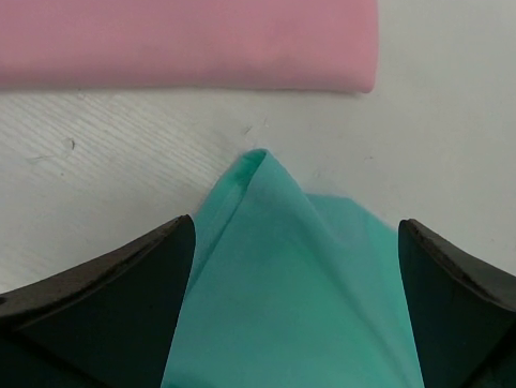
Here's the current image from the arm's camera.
Along the line the hand is pointing, how far ahead of the fingertips does the pink t-shirt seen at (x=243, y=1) lie?
A. 12.3 centimetres
B. 22.5 centimetres
C. 41.3 centimetres
A. 12.3 centimetres
how far sideways is the sea-green cloth seen at (x=293, y=339) from the tool tip
left: 0.6 centimetres
Q: lateral offset of the pink t-shirt from the end effector's fingertips.
A. left: 3.2 centimetres
B. right: 3.2 centimetres
A. left: 3.2 centimetres
